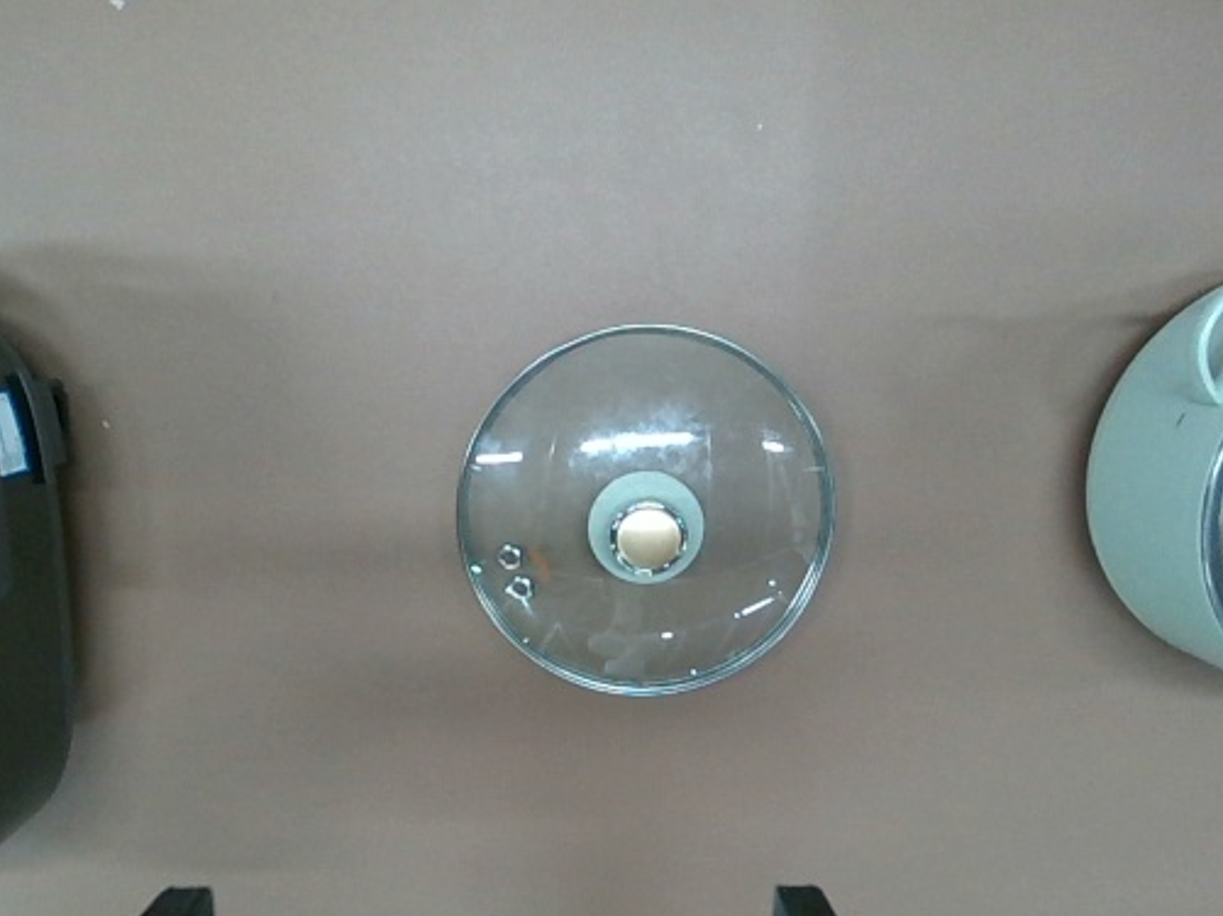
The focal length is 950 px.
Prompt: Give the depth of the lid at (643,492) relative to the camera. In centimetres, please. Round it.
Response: About 56 cm.

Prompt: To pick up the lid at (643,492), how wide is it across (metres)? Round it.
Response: About 0.24 m.

